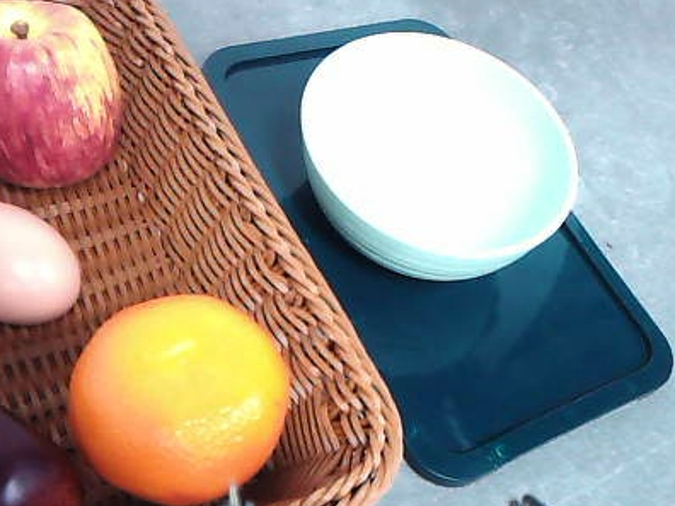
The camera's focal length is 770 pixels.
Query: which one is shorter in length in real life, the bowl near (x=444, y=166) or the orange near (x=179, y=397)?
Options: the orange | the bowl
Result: the orange
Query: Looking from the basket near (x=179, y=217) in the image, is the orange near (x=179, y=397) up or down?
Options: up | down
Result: down
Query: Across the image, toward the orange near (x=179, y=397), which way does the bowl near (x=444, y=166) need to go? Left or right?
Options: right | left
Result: left
